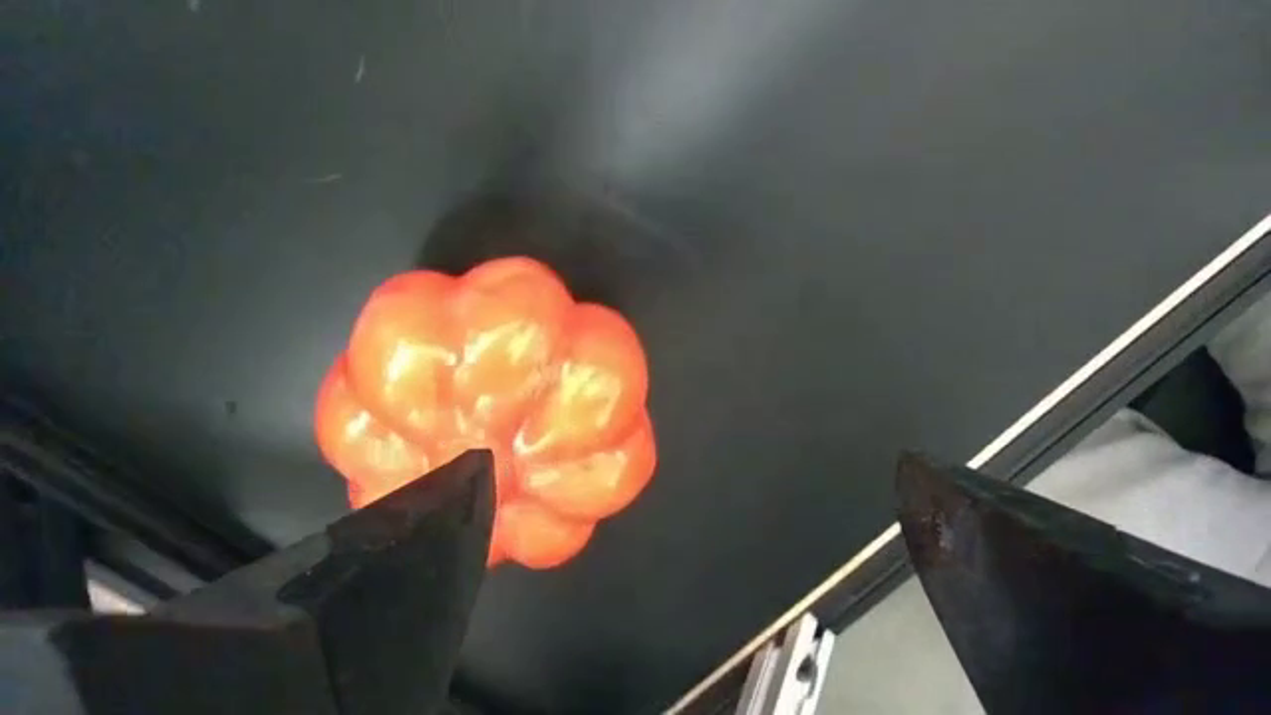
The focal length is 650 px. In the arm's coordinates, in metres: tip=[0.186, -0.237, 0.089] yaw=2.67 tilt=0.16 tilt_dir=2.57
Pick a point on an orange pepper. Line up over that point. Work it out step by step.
Orange pepper: at (489, 404)
Spot straight below the gripper: (655, 380)
Gap right in the image: about -0.037 m
Gap up in the image: about 0.002 m
Image right, in the arm's axes = (cos(yaw), sin(yaw)) = (cos(2.67), sin(2.67)) = (-0.891, 0.454)
Image up, in the arm's axes = (-sin(yaw), cos(yaw)) = (-0.454, -0.891)
Move = gap right * image right + gap up * image up = -0.037 * (-0.891, 0.454) + 0.002 * (-0.454, -0.891) = (0.032, -0.019) m
New position = tip + move = (0.186, -0.237) + (0.032, -0.019) = (0.218, -0.256) m
Length of the move = sqrt(0.032^2 + (-0.019)^2) = 0.037 m
Lined up already (within 0.02 m)? 0.037 >= 0.02, so no
